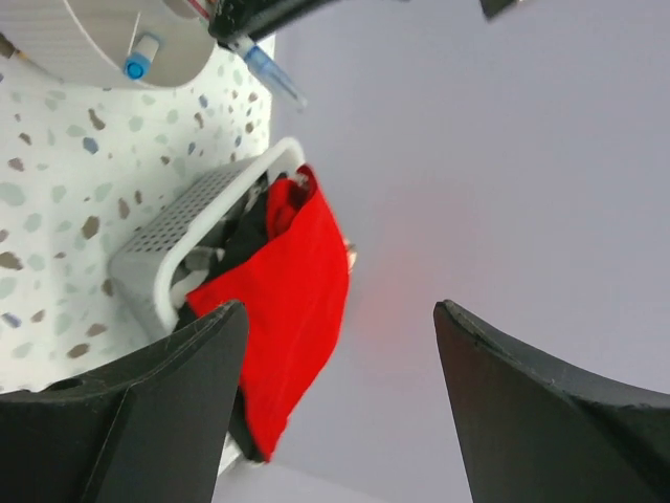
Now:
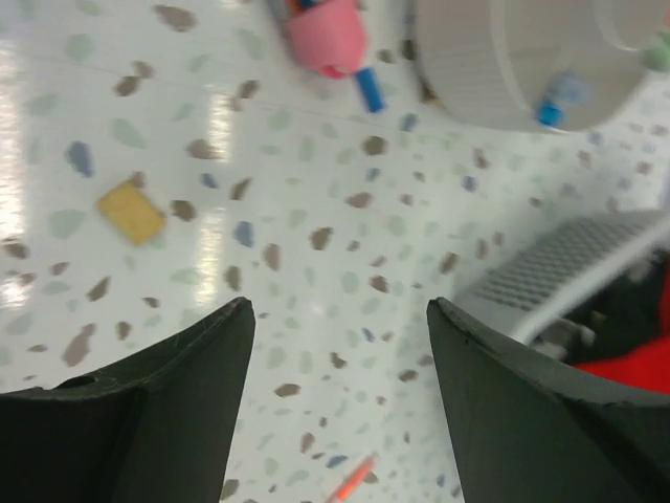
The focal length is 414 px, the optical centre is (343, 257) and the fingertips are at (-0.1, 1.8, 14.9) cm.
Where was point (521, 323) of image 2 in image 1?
[166, 259]
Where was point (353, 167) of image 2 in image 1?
out of view
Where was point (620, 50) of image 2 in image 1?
[179, 20]
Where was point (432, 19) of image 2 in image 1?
out of view
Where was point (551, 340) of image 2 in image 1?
[197, 268]
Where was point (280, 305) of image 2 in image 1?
out of view
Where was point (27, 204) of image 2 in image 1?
out of view
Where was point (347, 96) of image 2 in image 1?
out of view
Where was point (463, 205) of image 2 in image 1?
[90, 167]
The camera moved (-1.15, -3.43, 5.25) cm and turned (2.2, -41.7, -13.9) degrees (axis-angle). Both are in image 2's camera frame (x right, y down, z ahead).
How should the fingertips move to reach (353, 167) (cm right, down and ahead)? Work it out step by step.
Same point in image 1: out of view, so can't triangulate
Depth by eye ≈ 29.9 cm
Right of the camera = (x - centre x) × depth / focal length = (353 - 343) × 29.9 / 414 = 0.7 cm
Down from the camera = (y - centre y) × depth / focal length = (167 - 257) × 29.9 / 414 = -6.5 cm
From the fingertips = (right, down, depth) - fingertips = (0.7, -6.5, 29.9) - (-0.1, 1.8, 14.9) = (0.8, -8.3, 15.0) cm
If I closed now, would that point be between the fingertips? no
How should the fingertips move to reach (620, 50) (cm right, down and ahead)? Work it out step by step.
Same point in image 1: (179, 20)
Lens distortion: too large to triangulate
Depth by eye ≈ 21.7 cm
Right of the camera ≈ 14.8 cm
Down from the camera ≈ -11.0 cm
From the fingertips = (right, down, depth) - fingertips = (14.8, -11.0, 21.7) - (-0.1, 1.8, 14.9) = (14.9, -12.8, 6.8) cm
If I closed now, would that point be between the fingertips? no
